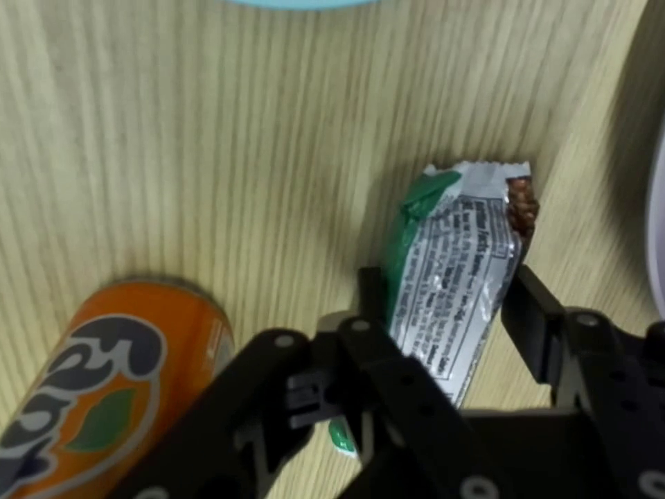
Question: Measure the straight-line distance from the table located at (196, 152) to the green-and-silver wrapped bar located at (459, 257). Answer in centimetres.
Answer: 8.5 centimetres

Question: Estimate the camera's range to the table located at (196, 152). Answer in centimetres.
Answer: 15.6 centimetres

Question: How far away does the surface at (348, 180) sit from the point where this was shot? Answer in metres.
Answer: 0.160 metres

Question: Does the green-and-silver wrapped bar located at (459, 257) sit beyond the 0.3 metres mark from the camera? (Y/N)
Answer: N

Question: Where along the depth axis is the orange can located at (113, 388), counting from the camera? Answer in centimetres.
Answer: 13.3 centimetres

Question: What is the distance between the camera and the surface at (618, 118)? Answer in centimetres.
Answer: 14.9 centimetres

